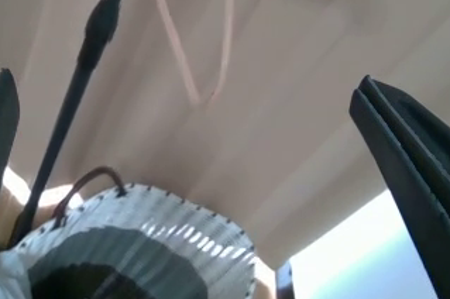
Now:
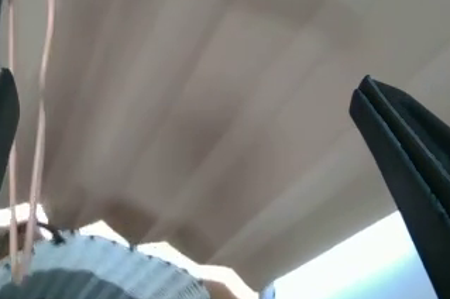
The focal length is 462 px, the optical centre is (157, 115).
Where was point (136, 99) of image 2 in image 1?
[179, 76]
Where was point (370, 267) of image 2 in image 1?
[381, 231]
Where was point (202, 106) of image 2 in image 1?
[237, 81]
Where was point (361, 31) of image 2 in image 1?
[377, 9]
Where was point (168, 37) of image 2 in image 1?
[214, 16]
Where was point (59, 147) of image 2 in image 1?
[103, 125]
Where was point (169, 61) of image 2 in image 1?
[213, 39]
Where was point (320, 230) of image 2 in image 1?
[334, 203]
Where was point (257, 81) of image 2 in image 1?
[287, 56]
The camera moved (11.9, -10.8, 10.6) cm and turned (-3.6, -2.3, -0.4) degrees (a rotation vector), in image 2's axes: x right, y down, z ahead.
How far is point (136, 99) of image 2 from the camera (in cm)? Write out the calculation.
In image 1: (179, 76)
Lens distortion: small
With the camera's turn undone = (179, 76) rotated by (3.6, 2.3, 0.4) degrees = (198, 47)
Shift in x = 198 − 136 = 62 px
Pixels from centre = 198 − 157 = 41 px
Depth = (focal length × move right − pixels from centre × move ahead) / shift = (462 × 11.9 − 41 × 10.6) / 62 = (5497.8 − 434.6) / 62 = 5063.2 / 62 = 81.7 cm
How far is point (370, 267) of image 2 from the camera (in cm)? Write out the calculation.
In image 1: (381, 231)
Lens distortion: small
With the camera's turn undone = (381, 231) rotated by (3.6, 2.3, 0.4) degrees = (400, 204)
Shift in y = 204 − 267 = -63 px
Pixels from centre = 204 − 115 = 89 px
Depth = (focal length × move down − pixels from centre × move ahead) / shift = (462 × (-10.8) − 89 × 10.6) / (-63) = (-4989.6 − 943.4) / (-63) = -5933 / (-63) = 94.2 cm
